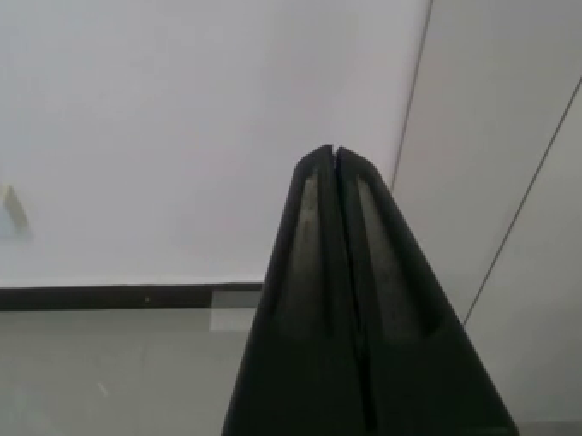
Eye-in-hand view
Operator: Where along the depth axis is point (213, 82), counting from the camera? Answer in millimeters. Tell me briefly.
Robot: Looks like 587 mm.
Operator: What is the distance between point (389, 170) and point (254, 79), measured point to point? Answer in millimeters. Tell me briefly.
Robot: About 209 mm, straight-line.
Operator: How far are point (213, 82) and point (276, 134) from each other? Answer in millimeters. Tell me briefly.
Robot: Approximately 97 mm.
Operator: What's the depth of point (166, 387) in this frame? Answer in millimeters. Tell me briefly.
Robot: Depth: 817 mm.
Operator: checking depth order, point (254, 79) or point (62, 272) nearer the camera? Tell me briefly.
Robot: Point (254, 79), it seems.
Operator: what is distance between point (166, 387) and point (62, 272)
Answer in millimeters. Tell me briefly.
Robot: ~227 mm
